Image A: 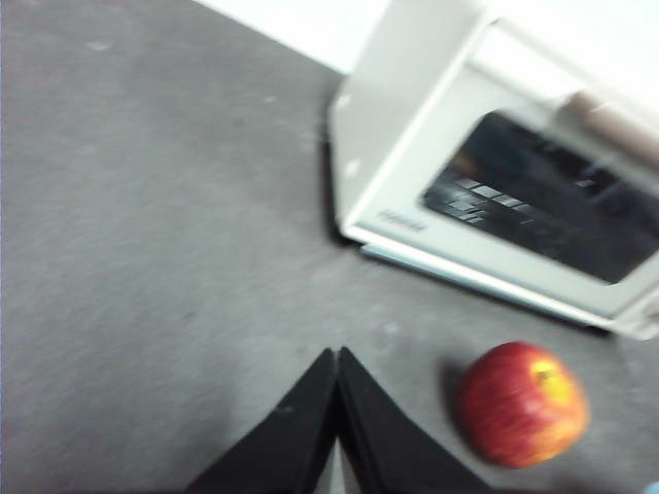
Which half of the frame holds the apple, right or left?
Right
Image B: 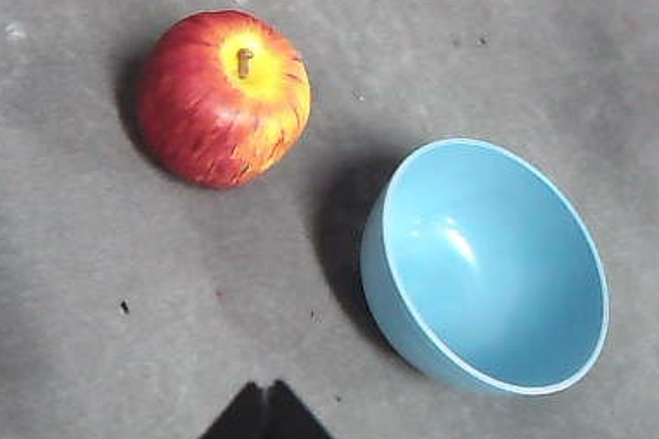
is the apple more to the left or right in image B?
Left
